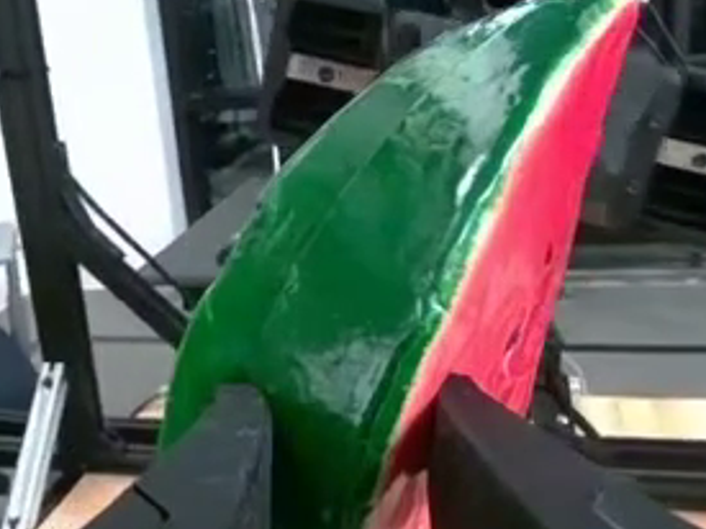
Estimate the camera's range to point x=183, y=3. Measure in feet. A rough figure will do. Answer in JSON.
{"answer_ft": 12}

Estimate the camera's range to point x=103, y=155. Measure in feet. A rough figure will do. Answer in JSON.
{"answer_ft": 11}

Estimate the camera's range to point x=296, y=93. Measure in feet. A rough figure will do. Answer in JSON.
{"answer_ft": 1}

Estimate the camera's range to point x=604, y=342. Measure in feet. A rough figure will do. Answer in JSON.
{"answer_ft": 10}

